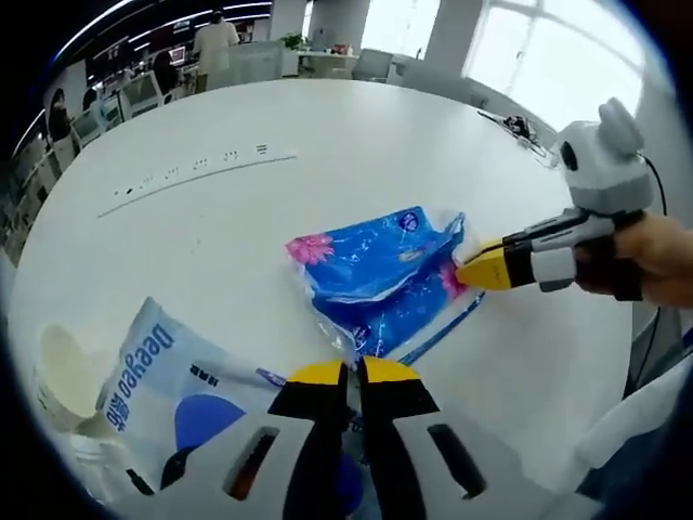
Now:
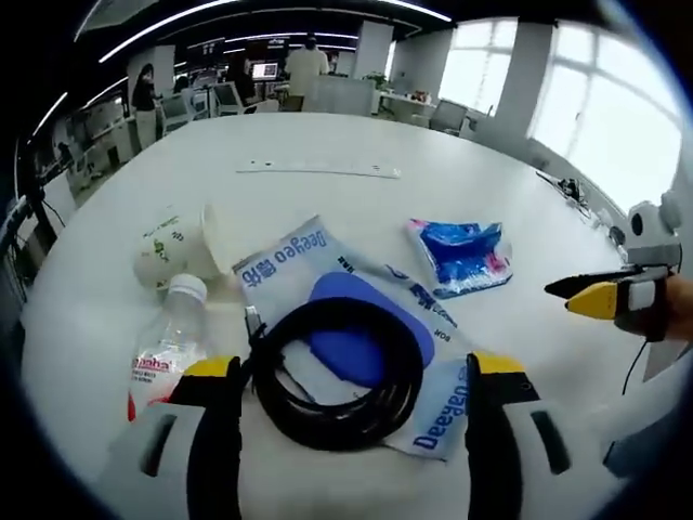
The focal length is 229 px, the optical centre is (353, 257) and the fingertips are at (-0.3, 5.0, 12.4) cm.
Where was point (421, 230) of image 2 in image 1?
[311, 273]
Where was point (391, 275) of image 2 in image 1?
[269, 384]
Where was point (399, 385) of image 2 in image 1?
out of view
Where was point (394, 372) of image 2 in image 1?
out of view
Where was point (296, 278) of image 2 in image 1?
[153, 415]
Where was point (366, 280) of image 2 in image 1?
[235, 399]
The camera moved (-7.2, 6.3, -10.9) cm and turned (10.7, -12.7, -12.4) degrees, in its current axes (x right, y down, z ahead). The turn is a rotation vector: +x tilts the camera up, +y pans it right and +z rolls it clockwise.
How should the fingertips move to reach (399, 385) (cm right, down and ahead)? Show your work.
Same point in image 1: out of view, so can't triangulate
Depth ≈ 13.0 cm
Right of the camera ≈ 3.0 cm
Down from the camera ≈ 8.3 cm
From the fingertips = (right, down, depth) - fingertips = (3.0, 8.3, 13.0) - (-0.3, 5.0, 12.4) = (3.3, 3.3, 0.6) cm
Between the fingers? no
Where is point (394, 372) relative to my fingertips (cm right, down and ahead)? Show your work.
Same point in image 1: out of view, so can't triangulate
Depth ≈ 13.8 cm
Right of the camera ≈ 2.8 cm
Down from the camera ≈ 7.7 cm
From the fingertips = (right, down, depth) - fingertips = (2.8, 7.7, 13.8) - (-0.3, 5.0, 12.4) = (3.1, 2.7, 1.4) cm
Between the fingers? no
